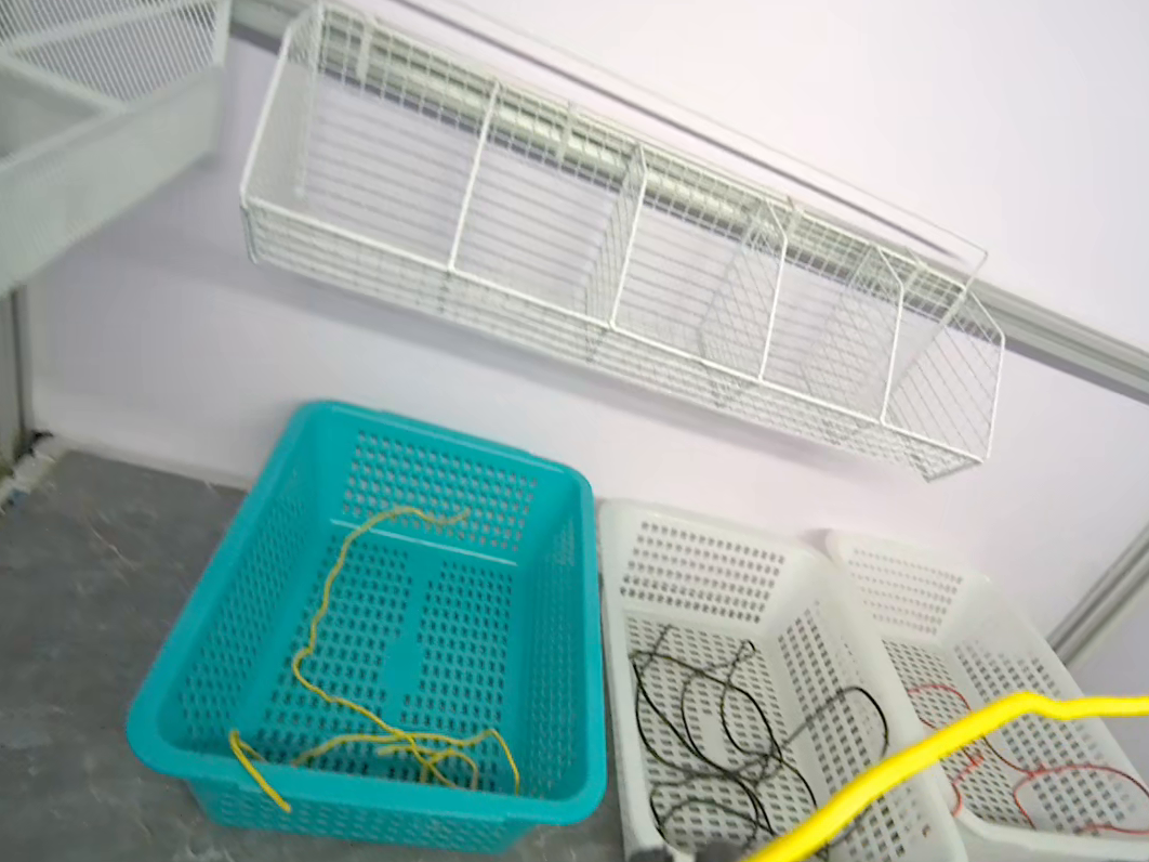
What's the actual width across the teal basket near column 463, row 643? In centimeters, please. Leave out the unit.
26.3
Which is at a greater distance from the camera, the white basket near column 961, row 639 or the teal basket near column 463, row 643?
white basket
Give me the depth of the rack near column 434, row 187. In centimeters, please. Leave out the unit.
58.2
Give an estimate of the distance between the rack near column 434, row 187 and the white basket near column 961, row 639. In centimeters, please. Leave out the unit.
75.1
